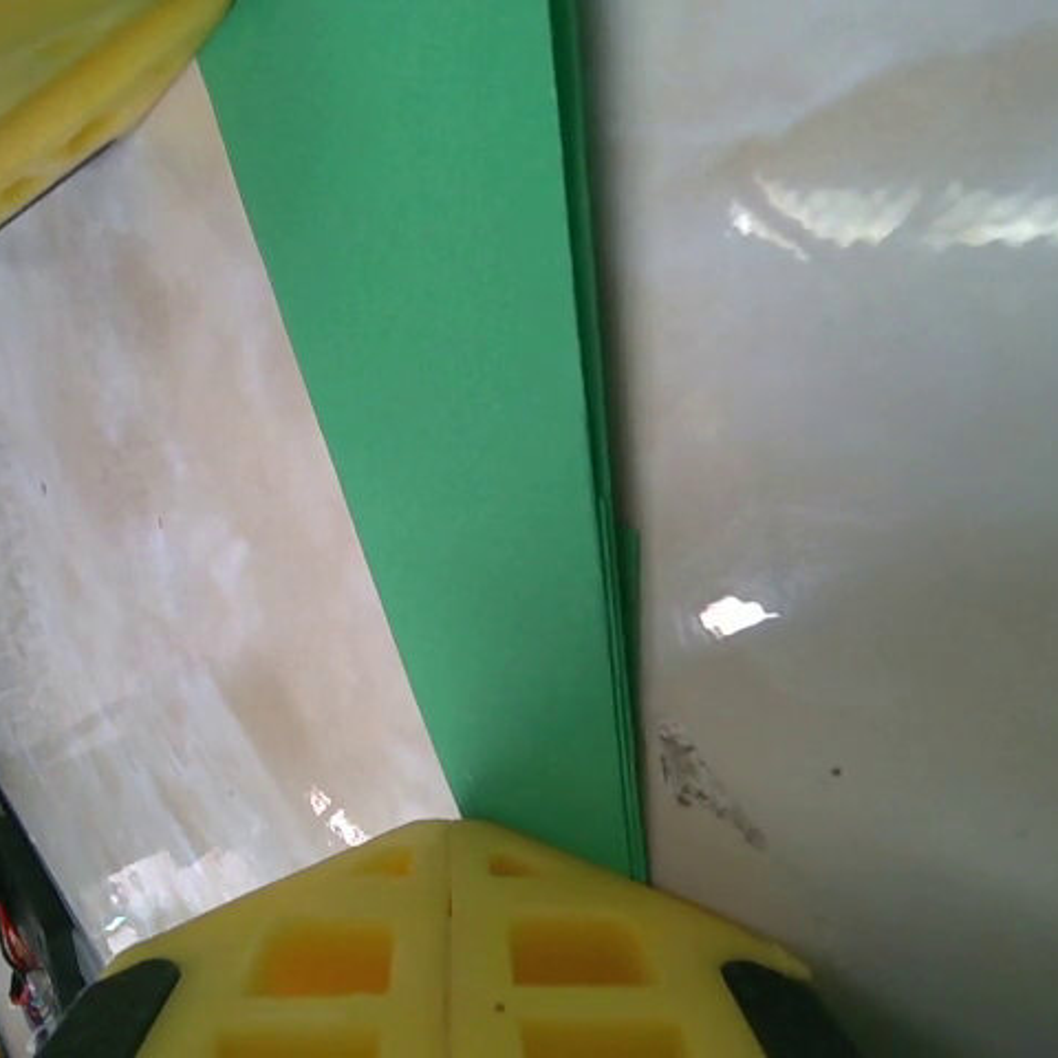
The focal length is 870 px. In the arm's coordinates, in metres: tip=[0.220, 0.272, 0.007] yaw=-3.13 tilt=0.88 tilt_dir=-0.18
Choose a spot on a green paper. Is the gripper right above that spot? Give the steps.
Green paper: pixel (404, 164)
Going straight down, the gripper lands at: (468, 860)
Error right in the image: about 0.000 m
Error up in the image: about 0.069 m
Image right, in the arm's axes = (cos(yaw), sin(yaw)) = (cos(-3.13), sin(-3.13)) = (-1.000, -0.012)
Image up, in the arm's axes = (-sin(yaw), cos(yaw)) = (0.012, -1.000)
Move = error right * image right + error up * image up = 0.000 * (-1.000, -0.012) + 0.069 * (0.012, -1.000) = (0.001, -0.069) m
Goal = tip + move = (0.220, 0.272) + (0.001, -0.069) = (0.221, 0.203) m
Distance to move = sqrt(0.001^2 + (-0.069)^2) = 0.069 m
Lined up (within 0.02 m)? 0.069 >= 0.02, so no
